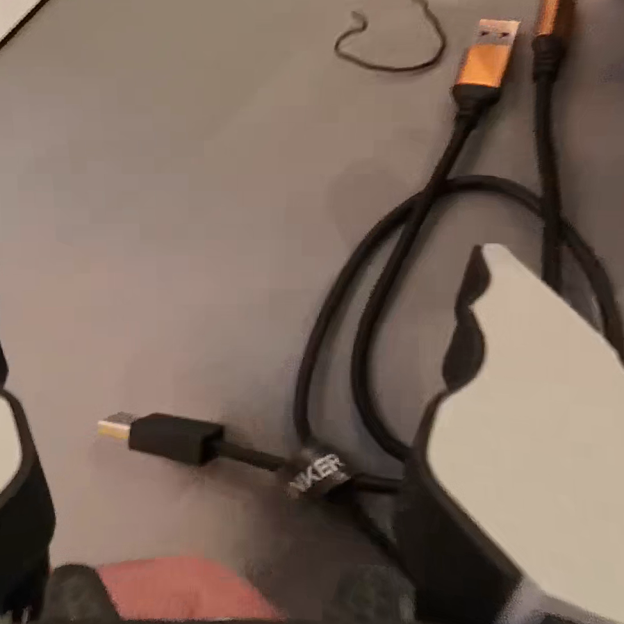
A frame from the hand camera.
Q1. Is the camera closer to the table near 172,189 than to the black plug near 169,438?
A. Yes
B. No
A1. B.

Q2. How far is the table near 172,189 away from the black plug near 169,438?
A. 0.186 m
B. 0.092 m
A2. B.

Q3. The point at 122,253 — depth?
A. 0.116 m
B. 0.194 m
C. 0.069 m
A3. B.

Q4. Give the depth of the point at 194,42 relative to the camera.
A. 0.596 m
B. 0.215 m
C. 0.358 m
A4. B.

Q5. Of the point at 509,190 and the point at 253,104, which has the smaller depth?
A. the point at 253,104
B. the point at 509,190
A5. B.

